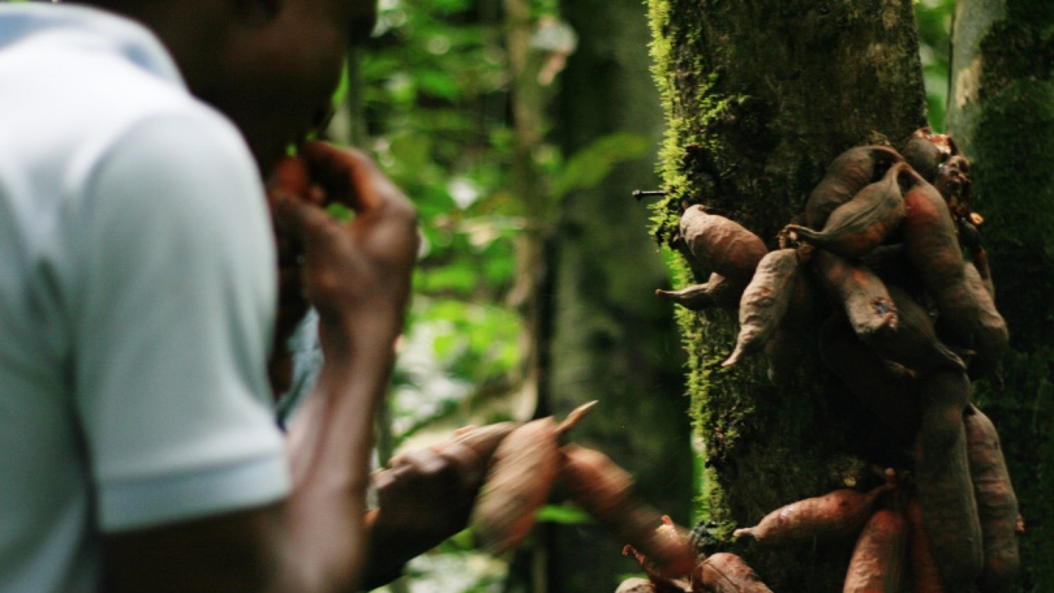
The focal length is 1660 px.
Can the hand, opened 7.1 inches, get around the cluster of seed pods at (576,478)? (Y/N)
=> Y.
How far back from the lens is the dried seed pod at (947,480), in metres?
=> In this image, the depth of the dried seed pod at (947,480) is roughly 1.186 metres.
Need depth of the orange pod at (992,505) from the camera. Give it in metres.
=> The orange pod at (992,505) appears at a camera distance of 1.211 metres.
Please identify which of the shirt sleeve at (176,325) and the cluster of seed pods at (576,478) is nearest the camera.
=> Measured from the camera, the closer of the shirt sleeve at (176,325) and the cluster of seed pods at (576,478) is the shirt sleeve.
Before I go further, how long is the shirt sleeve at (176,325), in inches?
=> The physical length of the shirt sleeve at (176,325) comes to roughly 8.4 inches.
